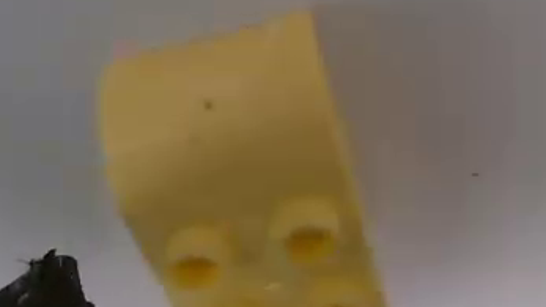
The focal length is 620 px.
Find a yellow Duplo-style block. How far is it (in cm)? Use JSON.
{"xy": [228, 144], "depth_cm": 8.2}
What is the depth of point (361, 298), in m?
0.09
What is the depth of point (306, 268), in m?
0.09
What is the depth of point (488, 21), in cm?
9.7
